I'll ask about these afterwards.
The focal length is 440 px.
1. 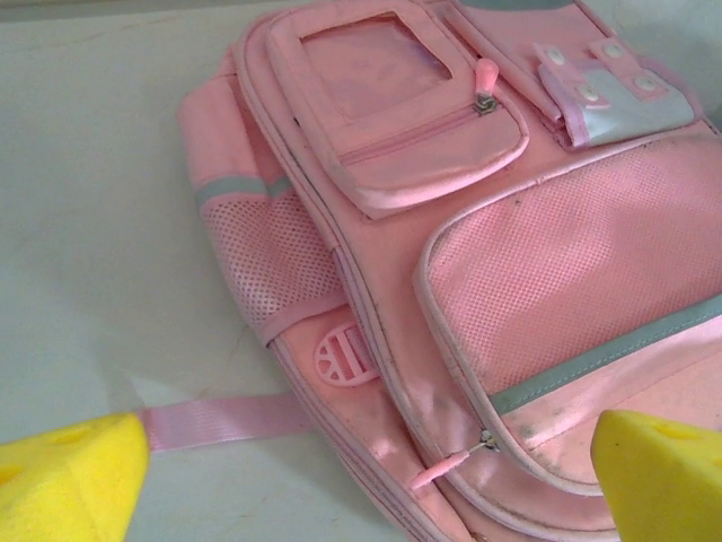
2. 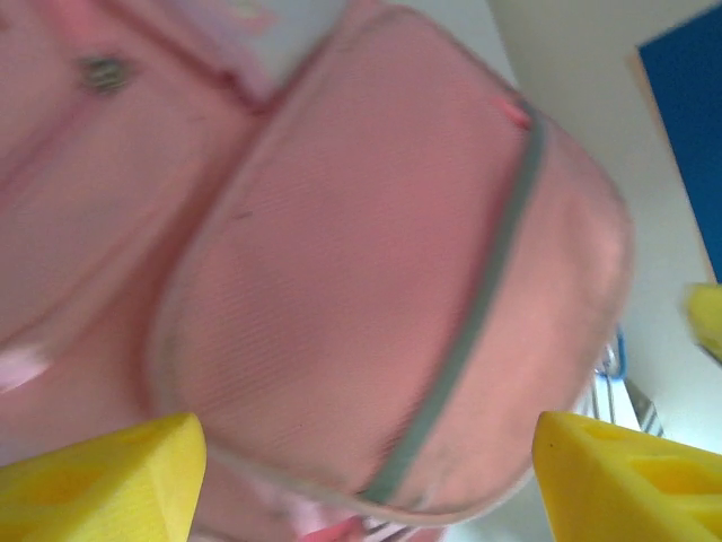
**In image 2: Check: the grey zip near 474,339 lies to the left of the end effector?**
No.

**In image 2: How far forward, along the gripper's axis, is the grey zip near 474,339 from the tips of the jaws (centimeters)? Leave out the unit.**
7.2

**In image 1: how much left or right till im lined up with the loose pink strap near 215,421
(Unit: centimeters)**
9.1 left

